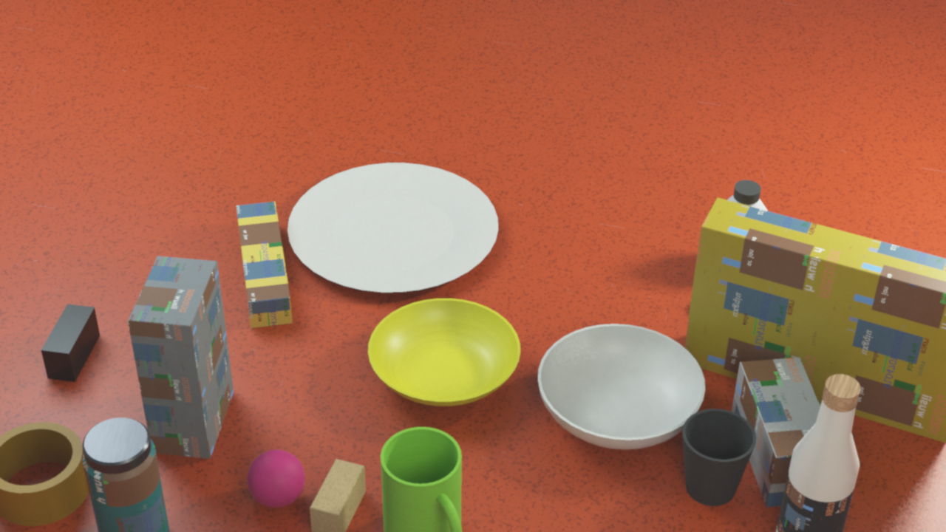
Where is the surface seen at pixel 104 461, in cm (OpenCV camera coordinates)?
(-33.1, 17.6, 134.7)

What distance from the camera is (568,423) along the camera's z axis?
4.974 ft

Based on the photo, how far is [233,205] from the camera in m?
1.87

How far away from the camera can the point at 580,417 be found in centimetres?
158.3

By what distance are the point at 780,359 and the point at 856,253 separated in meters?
0.14

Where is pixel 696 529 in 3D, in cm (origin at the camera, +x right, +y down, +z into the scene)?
(22.0, 25.9, 147.3)

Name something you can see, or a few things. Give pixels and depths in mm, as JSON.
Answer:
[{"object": "cup", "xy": [715, 443], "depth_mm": 1513}, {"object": "jar", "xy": [124, 477], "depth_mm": 1357}]

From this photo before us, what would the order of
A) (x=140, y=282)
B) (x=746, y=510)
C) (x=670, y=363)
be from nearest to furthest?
(x=746, y=510) → (x=670, y=363) → (x=140, y=282)

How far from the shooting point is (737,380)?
1566 mm

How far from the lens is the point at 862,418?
159.3 centimetres

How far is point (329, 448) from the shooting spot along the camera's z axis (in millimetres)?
1551

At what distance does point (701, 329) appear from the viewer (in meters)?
1.62

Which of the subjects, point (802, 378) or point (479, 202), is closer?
point (802, 378)

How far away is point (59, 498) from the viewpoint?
1.46 meters

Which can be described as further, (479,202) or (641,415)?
(479,202)

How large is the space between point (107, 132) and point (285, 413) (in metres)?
0.59

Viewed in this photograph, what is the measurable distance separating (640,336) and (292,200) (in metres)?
0.50

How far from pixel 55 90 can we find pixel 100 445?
84.7cm
